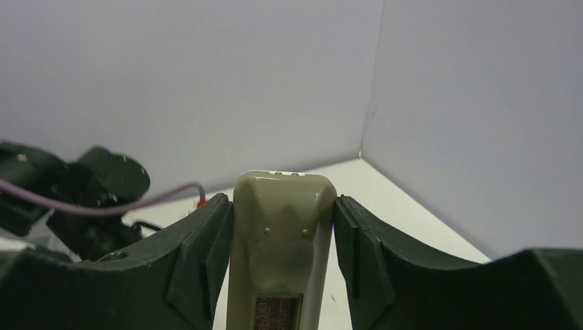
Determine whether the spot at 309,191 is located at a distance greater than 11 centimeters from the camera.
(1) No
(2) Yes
(2) Yes

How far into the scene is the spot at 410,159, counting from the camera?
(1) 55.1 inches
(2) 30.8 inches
(2) 30.8 inches

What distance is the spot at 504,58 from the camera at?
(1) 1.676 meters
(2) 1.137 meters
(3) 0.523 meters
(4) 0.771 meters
(3) 0.523 meters

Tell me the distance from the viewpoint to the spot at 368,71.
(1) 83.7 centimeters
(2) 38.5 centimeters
(1) 83.7 centimeters

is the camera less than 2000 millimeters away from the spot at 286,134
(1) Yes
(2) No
(1) Yes

